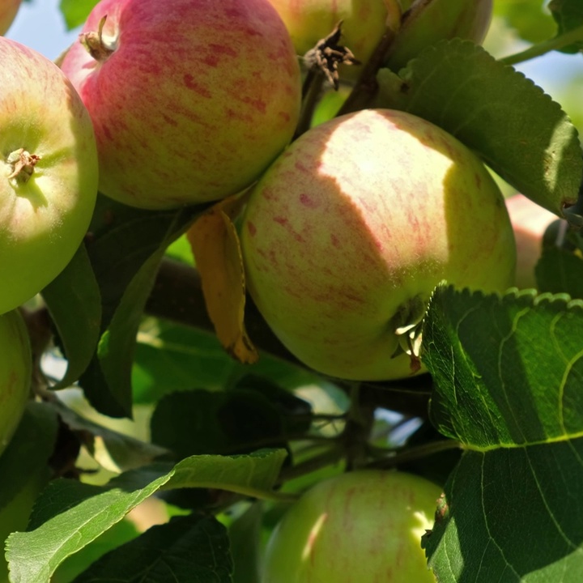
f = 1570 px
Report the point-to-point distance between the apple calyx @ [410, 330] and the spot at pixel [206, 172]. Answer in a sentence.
The straight-line distance between the apple calyx @ [410, 330] and the spot at pixel [206, 172] is 7.4 cm.

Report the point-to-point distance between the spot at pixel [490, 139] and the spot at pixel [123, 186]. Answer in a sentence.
The straight-line distance between the spot at pixel [490, 139] and the spot at pixel [123, 186] is 10.7 cm.

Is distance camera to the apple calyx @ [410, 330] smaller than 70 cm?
yes

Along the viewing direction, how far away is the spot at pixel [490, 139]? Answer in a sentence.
The distance between the lens and the spot at pixel [490, 139] is 45.5 cm.

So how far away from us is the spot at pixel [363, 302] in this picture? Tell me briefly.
The spot at pixel [363, 302] sits 42.9 cm from the camera.

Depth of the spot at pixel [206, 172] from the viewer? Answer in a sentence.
Along the camera's viewing axis, the spot at pixel [206, 172] is 45.2 cm out.

